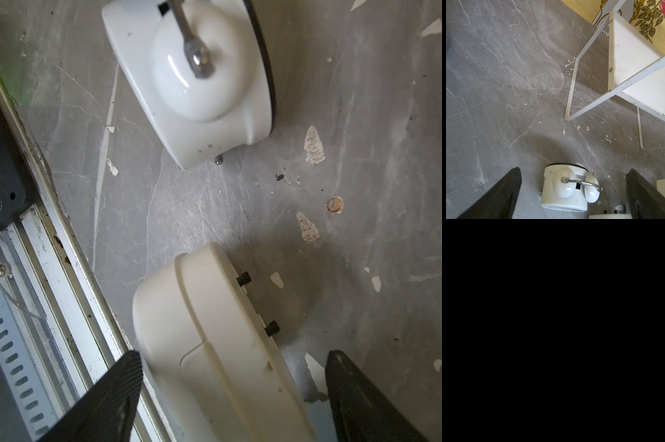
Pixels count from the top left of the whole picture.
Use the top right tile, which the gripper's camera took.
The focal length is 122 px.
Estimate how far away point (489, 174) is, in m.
0.20
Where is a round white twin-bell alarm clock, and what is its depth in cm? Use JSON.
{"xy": [565, 188], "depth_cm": 16.1}
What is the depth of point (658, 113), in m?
0.21
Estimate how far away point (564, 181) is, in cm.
16.1
